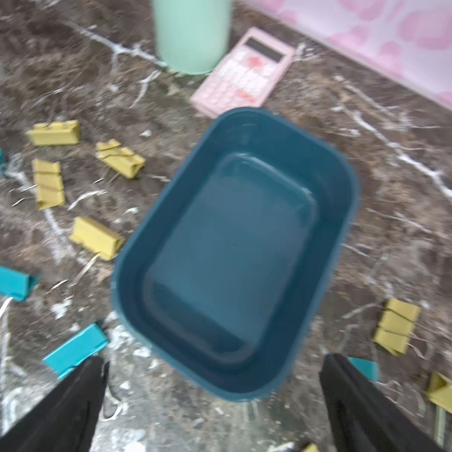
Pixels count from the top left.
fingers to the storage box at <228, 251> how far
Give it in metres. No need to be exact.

0.20

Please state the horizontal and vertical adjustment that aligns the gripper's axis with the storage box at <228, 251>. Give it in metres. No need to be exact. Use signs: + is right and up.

0.02, -0.06

